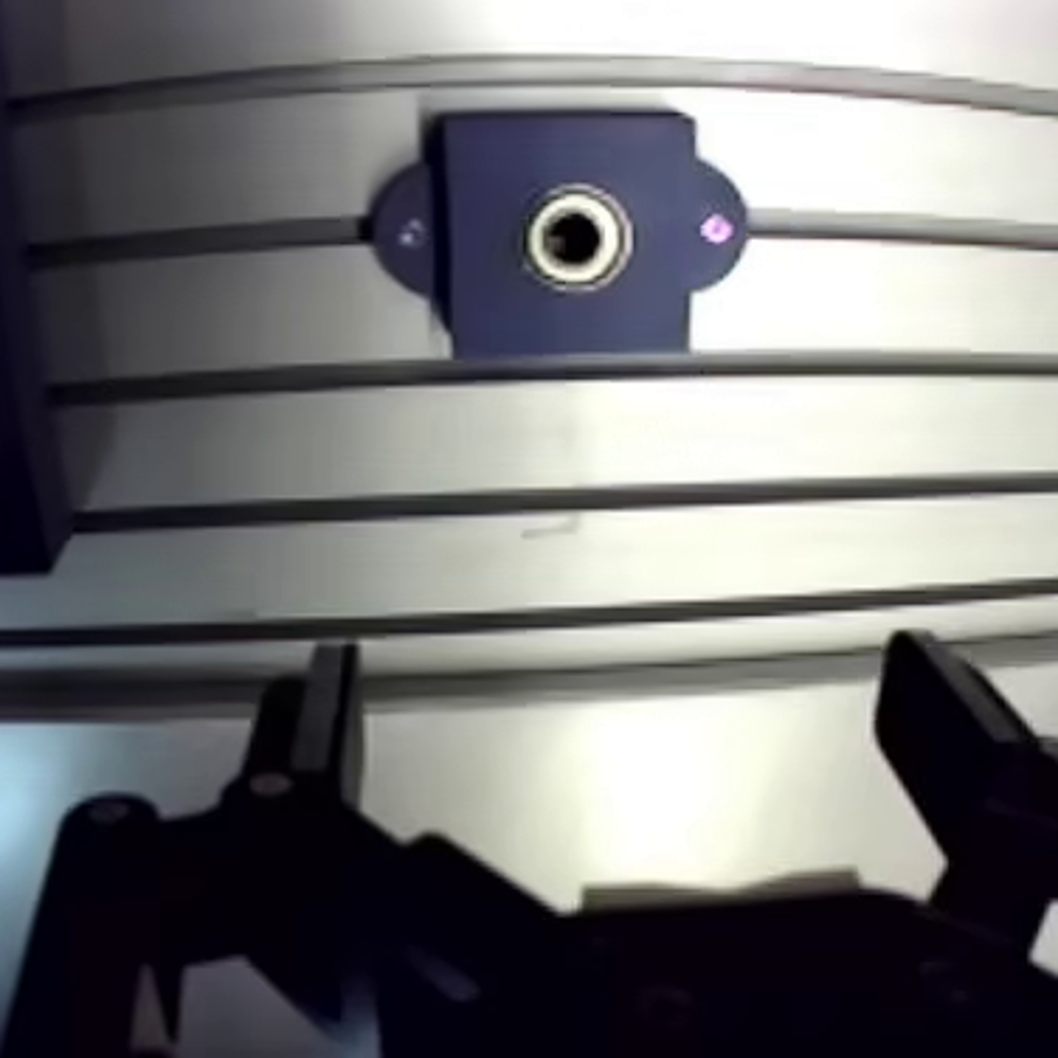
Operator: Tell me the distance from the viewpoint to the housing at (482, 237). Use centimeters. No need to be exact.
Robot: Approximately 31 cm.
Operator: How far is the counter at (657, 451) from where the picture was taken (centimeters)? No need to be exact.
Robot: Approximately 37 cm.
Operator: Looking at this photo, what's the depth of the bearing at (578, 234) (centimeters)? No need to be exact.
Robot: Approximately 32 cm.
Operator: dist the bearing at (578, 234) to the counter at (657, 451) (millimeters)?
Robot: Approximately 92 mm.
